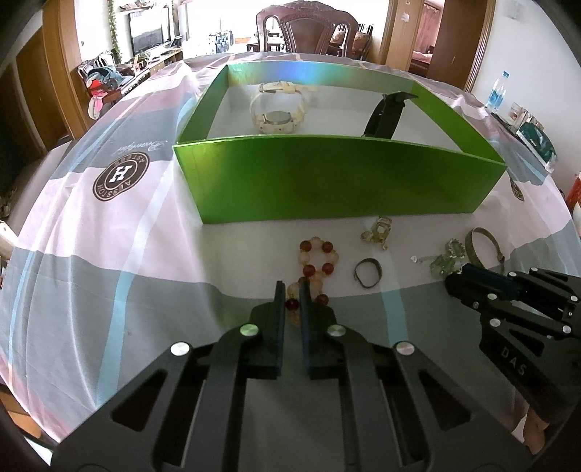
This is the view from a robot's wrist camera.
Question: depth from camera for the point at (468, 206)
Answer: 17.7 cm

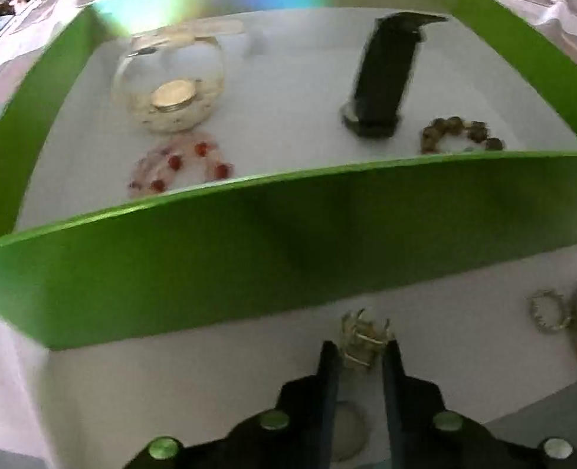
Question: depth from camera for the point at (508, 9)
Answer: 17.0 cm

